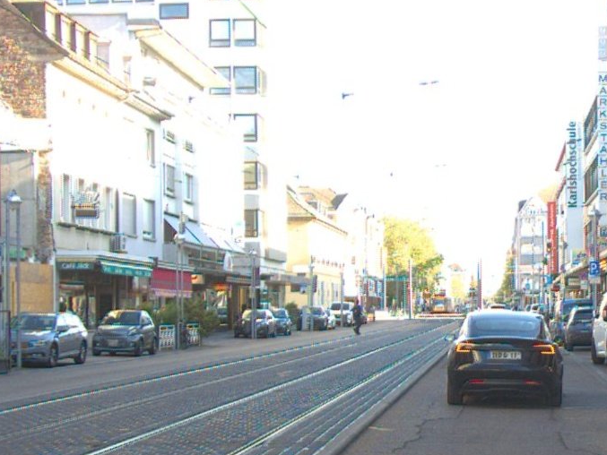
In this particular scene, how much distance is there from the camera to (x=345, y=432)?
16.3 meters

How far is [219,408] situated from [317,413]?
140cm

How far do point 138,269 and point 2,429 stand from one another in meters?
43.7

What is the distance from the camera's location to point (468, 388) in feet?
72.2

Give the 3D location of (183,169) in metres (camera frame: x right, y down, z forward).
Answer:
(-6.18, -2.87, 78.20)

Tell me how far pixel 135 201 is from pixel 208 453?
54500 millimetres

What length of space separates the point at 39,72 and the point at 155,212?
646 inches

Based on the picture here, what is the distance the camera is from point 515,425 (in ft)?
59.1

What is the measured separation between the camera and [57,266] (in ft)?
184

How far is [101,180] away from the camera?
6200 centimetres

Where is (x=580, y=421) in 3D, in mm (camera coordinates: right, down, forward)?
(3630, 2435, 18764)

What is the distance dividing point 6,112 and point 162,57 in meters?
24.9

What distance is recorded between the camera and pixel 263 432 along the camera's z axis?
1664cm

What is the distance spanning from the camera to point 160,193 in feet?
238

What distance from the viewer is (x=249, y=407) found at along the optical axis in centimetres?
1998

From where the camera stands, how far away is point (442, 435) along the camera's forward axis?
54.7 feet

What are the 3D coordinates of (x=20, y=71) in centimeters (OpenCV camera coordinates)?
(-1037, -550, 5640)

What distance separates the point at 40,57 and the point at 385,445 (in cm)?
4295
